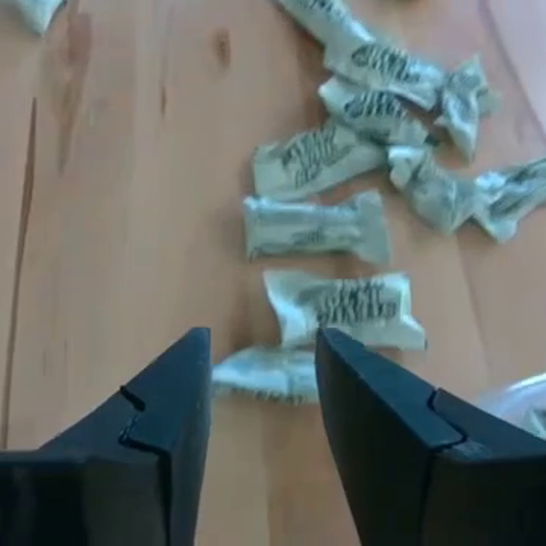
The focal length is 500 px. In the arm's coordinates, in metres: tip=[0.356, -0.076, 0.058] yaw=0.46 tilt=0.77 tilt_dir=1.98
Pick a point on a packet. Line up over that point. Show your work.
Packet: at (360, 305)
Going straight down, the gripper lands at: (250, 397)
Offset right in the picture ≈ 0.040 m
Offset up in the picture ≈ 0.034 m
Picture right, in the arm's axes = (cos(yaw), sin(yaw)) = (cos(0.46), sin(0.46)) = (0.896, 0.444)
Picture up, in the arm's axes = (-sin(yaw), cos(yaw)) = (-0.444, 0.896)
Move = offset right * picture right + offset up * picture up = 0.040 * (0.896, 0.444) + 0.034 * (-0.444, 0.896) = (0.021, 0.048) m
Goal = tip + move = (0.356, -0.076) + (0.021, 0.048) = (0.377, -0.028) m
Distance to move = sqrt(0.021^2 + 0.048^2) = 0.052 m
Already lined up (within 0.02 m)? 0.052 >= 0.02, so no
